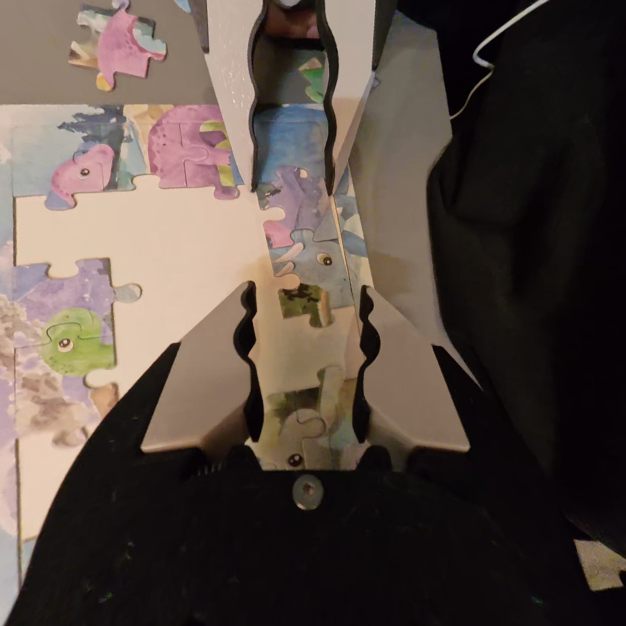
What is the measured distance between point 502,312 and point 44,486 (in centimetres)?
26.5

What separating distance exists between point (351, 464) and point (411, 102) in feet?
0.867

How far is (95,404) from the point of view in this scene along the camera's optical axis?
0.140 meters

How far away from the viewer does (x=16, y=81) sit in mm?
161

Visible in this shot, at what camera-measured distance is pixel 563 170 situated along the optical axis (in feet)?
0.460

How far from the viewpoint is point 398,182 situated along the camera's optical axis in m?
0.192

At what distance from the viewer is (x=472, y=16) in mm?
204

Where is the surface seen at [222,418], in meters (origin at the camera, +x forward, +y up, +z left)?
(0.067, -0.027, 0.023)

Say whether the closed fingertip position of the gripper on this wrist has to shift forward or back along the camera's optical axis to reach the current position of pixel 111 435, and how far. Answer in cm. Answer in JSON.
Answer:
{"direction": "back", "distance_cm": 8.9}

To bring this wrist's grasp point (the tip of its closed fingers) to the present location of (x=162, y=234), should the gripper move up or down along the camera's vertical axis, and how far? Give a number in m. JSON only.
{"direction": "up", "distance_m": 0.033}

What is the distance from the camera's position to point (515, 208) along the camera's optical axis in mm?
160

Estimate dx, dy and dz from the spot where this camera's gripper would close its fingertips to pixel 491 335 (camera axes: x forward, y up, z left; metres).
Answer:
(0.007, -0.028, -0.109)

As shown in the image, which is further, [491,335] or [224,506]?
[491,335]

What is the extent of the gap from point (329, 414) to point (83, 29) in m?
0.296

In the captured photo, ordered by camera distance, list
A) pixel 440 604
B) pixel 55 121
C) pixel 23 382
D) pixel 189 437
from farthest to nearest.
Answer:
pixel 55 121 → pixel 23 382 → pixel 189 437 → pixel 440 604

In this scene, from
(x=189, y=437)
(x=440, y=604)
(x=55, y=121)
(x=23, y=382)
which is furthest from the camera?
(x=55, y=121)

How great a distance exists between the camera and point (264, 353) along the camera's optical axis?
6.22 inches

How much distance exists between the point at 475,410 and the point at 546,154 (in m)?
0.161

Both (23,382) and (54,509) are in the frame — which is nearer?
(54,509)

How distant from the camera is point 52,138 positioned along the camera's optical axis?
0.159 meters

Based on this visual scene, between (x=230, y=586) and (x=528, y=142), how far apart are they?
0.223m

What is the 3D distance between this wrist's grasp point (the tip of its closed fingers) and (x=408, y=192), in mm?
108

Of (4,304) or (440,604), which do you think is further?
(4,304)

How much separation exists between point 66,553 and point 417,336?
0.332 ft

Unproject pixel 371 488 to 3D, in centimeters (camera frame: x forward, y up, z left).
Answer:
(5.1, -3.4, -1.1)

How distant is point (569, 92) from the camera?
5.33 inches

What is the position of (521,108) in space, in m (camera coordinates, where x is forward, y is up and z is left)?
(0.152, 0.118, -0.120)
